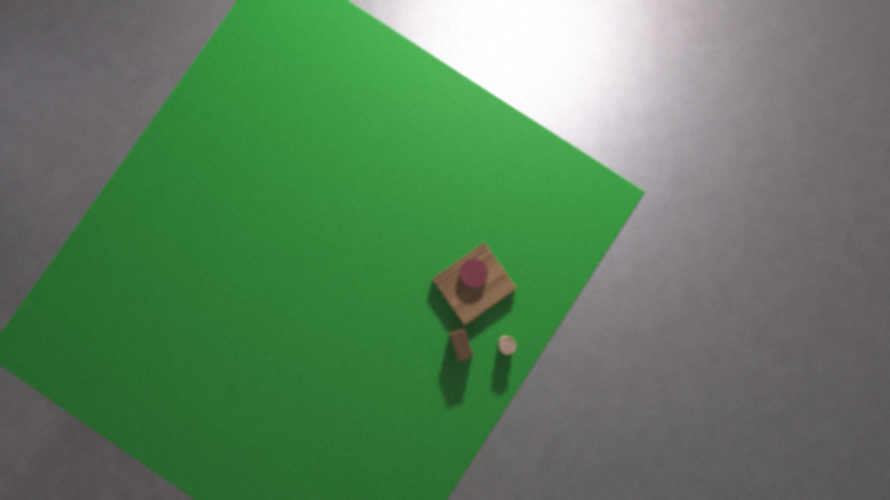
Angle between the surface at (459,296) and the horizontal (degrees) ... 0 degrees
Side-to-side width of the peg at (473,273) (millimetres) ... 49 mm
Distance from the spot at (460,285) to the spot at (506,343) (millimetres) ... 127 mm
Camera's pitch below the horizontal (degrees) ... 86 degrees
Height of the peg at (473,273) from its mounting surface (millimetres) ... 14 mm
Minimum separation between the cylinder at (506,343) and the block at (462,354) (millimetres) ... 47 mm
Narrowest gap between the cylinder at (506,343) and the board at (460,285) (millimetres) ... 56 mm
